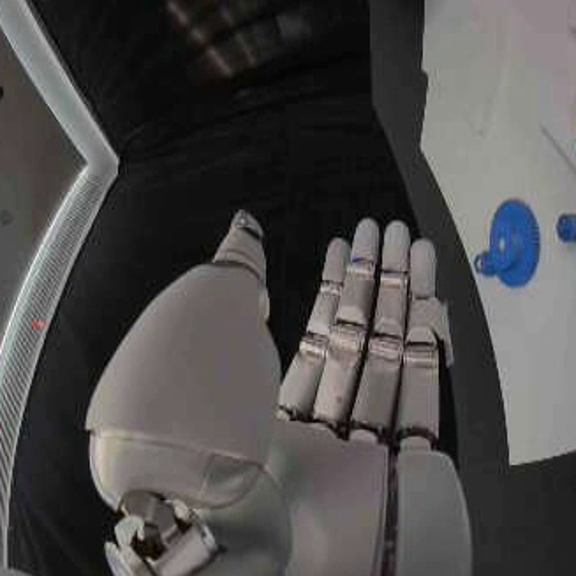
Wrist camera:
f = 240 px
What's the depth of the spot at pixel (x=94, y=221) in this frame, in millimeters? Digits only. 1362
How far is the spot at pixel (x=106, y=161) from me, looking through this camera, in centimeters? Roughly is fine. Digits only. 143
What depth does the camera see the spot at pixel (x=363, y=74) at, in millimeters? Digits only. 1055
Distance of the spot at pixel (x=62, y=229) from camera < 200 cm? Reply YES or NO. YES
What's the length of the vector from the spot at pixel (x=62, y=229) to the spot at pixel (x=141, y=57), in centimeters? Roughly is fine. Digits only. 106
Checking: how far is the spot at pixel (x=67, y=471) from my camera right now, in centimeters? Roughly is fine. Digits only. 69
